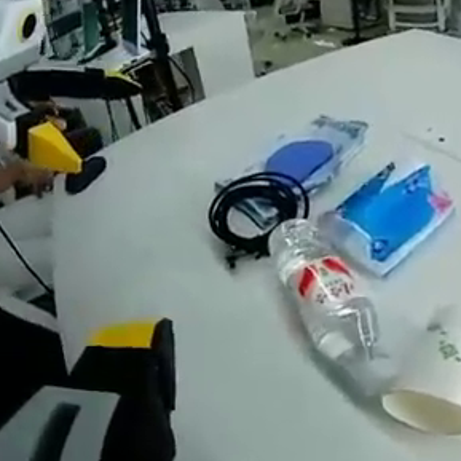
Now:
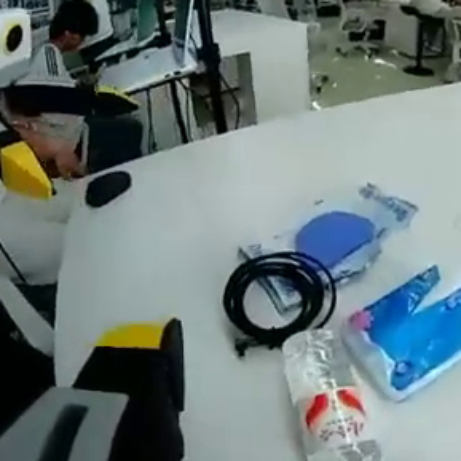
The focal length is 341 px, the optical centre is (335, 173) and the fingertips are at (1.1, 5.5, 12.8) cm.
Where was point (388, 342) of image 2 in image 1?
[361, 218]
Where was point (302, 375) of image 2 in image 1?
[289, 258]
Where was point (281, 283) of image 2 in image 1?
[258, 203]
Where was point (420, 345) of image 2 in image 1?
[391, 221]
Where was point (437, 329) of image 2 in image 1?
[404, 207]
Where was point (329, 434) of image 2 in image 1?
[323, 297]
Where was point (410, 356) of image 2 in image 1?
[385, 234]
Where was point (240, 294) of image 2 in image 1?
[223, 216]
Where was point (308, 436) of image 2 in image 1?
[305, 306]
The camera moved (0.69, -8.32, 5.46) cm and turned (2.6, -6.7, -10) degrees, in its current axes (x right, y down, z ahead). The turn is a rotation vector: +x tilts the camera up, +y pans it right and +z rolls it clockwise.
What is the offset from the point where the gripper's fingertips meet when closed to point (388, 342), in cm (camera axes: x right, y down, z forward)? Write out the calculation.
Match in image 1: (361, 218)
Lens distortion: too large to triangulate
Depth by eye ~ 27.6 cm
Right of the camera ~ 4.7 cm
Down from the camera ~ 15.2 cm
Offset = (right, down, depth) - fingertips = (4.7, 15.2, 27.6) - (1.1, 5.5, 12.8) = (3.6, 9.7, 14.8) cm
If I closed now, would that point be between the fingertips? no
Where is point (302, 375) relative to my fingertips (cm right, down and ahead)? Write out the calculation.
Match in image 1: (289, 258)
Lens distortion: too large to triangulate
Depth by eye ~ 23.6 cm
Right of the camera ~ -2.7 cm
Down from the camera ~ 16.1 cm
Offset = (right, down, depth) - fingertips = (-2.7, 16.1, 23.6) - (1.1, 5.5, 12.8) = (-3.8, 10.6, 10.8) cm
If I closed now, would that point be between the fingertips? no
